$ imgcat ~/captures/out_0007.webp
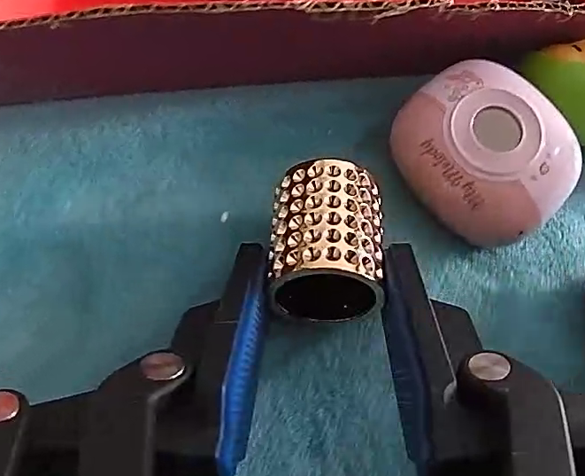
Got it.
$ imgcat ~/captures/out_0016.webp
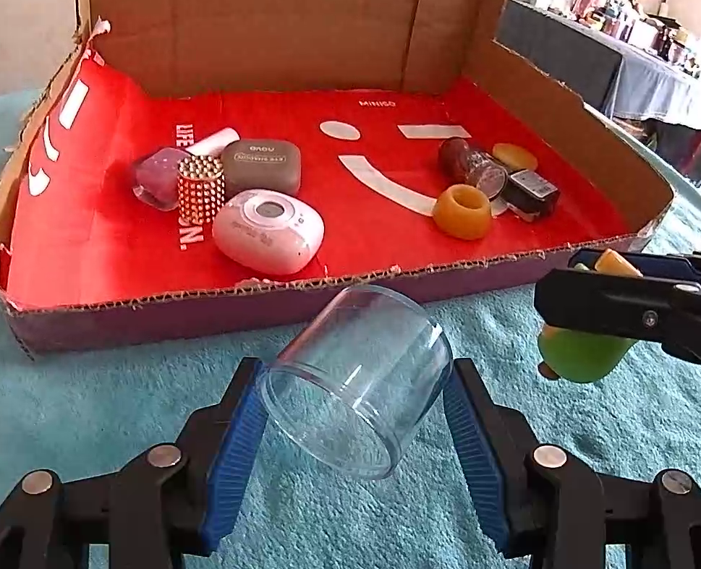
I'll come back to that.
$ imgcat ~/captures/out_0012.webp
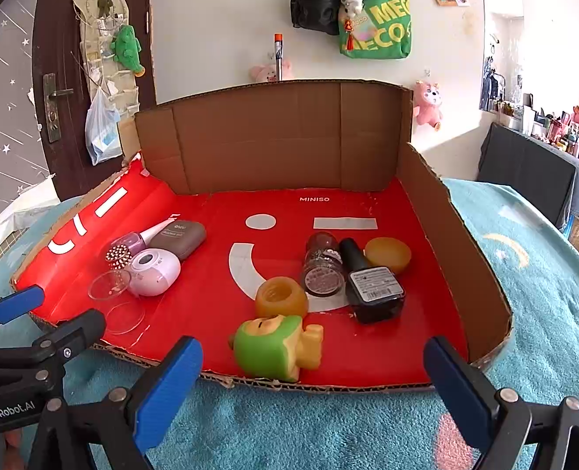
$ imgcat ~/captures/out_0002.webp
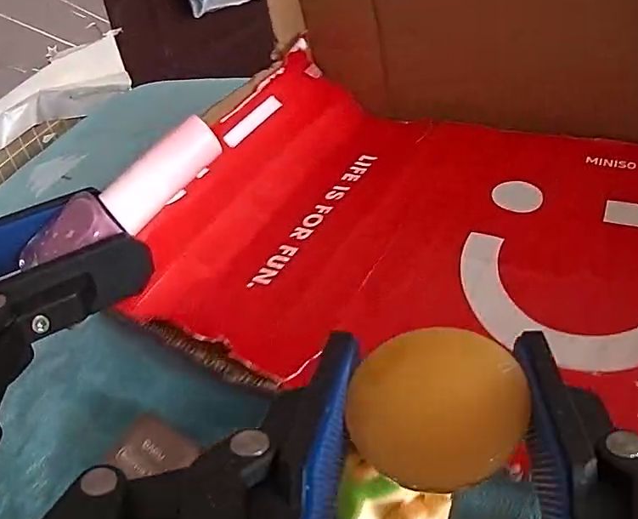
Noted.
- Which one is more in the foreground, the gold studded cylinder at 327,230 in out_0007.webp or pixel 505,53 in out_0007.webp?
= gold studded cylinder at 327,230 in out_0007.webp
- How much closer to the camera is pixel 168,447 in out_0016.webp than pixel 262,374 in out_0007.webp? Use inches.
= 1.6
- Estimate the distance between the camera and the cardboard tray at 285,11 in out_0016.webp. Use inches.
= 12.5
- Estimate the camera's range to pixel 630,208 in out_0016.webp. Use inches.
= 10.2
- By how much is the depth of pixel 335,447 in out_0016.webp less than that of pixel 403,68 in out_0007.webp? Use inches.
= 1.7
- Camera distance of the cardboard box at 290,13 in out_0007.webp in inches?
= 4.8
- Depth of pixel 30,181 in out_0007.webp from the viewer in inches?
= 5.3
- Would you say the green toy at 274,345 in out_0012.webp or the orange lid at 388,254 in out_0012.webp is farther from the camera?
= orange lid
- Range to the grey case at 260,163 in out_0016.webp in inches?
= 9.7
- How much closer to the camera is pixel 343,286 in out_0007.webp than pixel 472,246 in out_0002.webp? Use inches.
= 6.0
